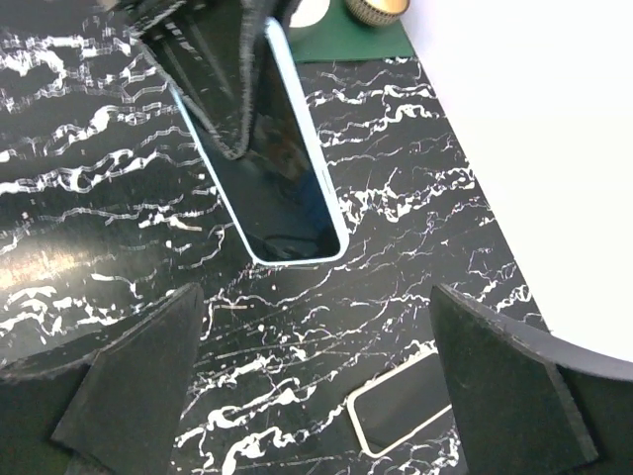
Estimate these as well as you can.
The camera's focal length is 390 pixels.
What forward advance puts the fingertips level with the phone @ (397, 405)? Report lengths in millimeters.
68 mm
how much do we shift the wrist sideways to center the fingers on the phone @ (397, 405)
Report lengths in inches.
Right by 3.7 in
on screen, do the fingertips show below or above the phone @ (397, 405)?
Above
